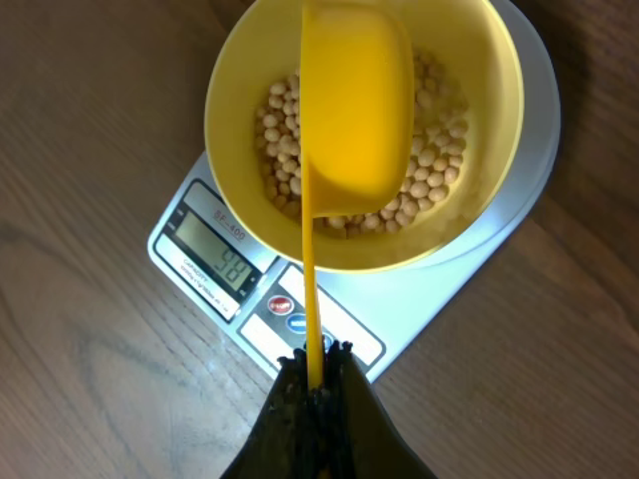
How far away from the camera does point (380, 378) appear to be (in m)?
0.243

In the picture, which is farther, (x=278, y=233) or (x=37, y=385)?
(x=37, y=385)

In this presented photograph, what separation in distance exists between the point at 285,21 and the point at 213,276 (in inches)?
5.49

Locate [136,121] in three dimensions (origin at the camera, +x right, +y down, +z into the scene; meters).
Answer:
(-0.119, -0.077, 0.277)

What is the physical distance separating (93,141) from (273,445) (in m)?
0.281

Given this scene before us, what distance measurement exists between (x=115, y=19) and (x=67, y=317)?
0.671ft

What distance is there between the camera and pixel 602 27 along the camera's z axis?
0.213 meters

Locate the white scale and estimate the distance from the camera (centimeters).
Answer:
(429, 292), 21.3 centimeters

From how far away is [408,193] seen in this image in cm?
19.3

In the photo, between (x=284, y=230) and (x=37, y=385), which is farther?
(x=37, y=385)

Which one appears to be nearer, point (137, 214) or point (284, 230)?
point (284, 230)

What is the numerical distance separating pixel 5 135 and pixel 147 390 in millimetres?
210

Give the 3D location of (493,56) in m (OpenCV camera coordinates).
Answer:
(0.062, -0.065, 0.154)

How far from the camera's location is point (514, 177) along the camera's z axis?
18.9 centimetres

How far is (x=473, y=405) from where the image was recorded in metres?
0.231

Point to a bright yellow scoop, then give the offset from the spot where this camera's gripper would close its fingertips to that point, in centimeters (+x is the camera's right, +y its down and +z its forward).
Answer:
(350, 99), offset (1.1, -7.0, 1.5)

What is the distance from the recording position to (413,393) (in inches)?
9.39

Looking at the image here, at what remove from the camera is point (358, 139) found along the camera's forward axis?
11.1 centimetres

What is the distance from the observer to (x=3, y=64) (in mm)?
303

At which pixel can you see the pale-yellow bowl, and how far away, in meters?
(491, 80), 0.161 meters
